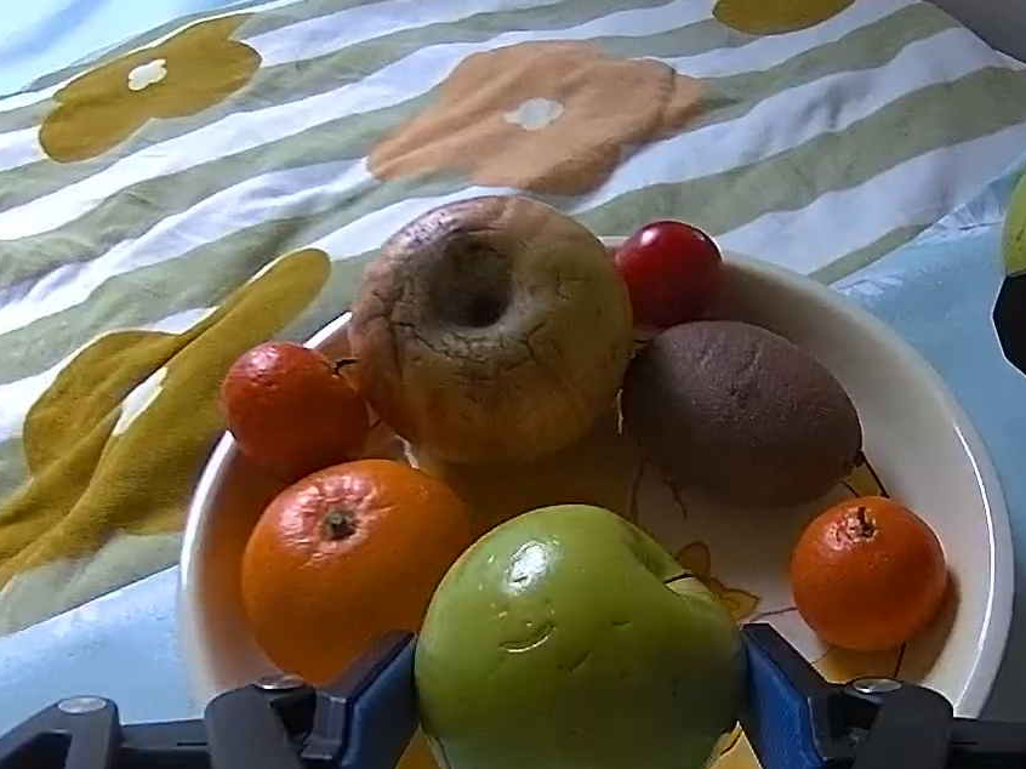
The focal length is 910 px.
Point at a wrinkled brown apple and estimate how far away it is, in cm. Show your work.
Location: (492, 331)
Opposite edges: (364, 394), (619, 276)
Apparent size = √((619 - 364)² + (394 - 276)²) = 281 px
Real size ≈ 6.9 cm
Depth = focal length × real size / apparent size = 910 × 6.9 / 281 = 22.3 cm
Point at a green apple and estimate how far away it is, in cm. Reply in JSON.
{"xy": [577, 647], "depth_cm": 12.0}
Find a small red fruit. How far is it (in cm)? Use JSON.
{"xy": [668, 271], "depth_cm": 24.1}
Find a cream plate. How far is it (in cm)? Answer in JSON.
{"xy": [984, 525], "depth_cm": 19.3}
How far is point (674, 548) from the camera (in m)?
0.23
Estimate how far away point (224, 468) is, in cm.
21.6
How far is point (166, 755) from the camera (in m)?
0.09
